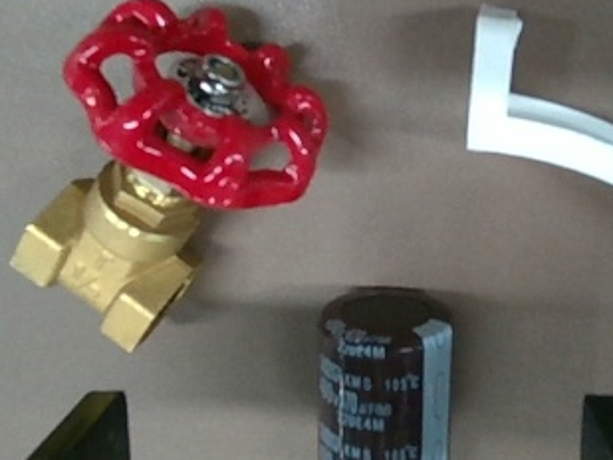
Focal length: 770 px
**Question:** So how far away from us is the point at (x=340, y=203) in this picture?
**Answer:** Close to 18.1 centimetres.

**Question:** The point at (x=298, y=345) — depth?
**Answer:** The point at (x=298, y=345) sits about 19.5 centimetres away.

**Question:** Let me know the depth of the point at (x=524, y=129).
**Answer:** About 14.3 centimetres from the camera.

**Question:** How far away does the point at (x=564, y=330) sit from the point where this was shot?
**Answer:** Approximately 17.8 centimetres.

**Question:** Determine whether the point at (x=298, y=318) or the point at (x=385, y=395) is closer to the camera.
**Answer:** I'd say the point at (x=385, y=395).

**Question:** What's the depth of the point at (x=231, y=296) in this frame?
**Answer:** About 19.5 centimetres.

